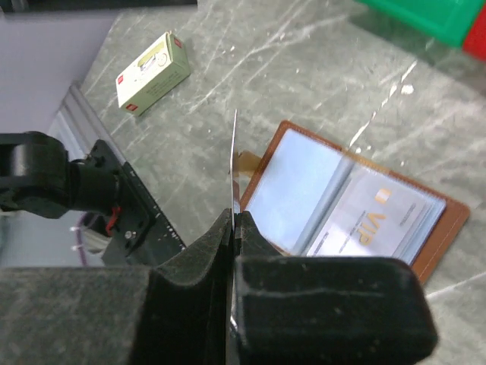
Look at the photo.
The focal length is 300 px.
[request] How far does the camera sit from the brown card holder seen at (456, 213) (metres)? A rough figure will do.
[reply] Depth: 0.20 metres.
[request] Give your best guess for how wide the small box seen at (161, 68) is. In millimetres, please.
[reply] It measures about 61 millimetres.
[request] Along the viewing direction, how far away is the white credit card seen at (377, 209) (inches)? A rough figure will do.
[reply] 9 inches, roughly.
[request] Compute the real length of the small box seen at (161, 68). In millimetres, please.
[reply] I'd guess 121 millimetres.
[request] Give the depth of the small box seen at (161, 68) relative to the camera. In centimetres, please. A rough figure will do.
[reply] Roughly 37 centimetres from the viewpoint.
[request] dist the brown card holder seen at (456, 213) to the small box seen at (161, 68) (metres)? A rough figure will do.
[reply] 0.34 metres or so.
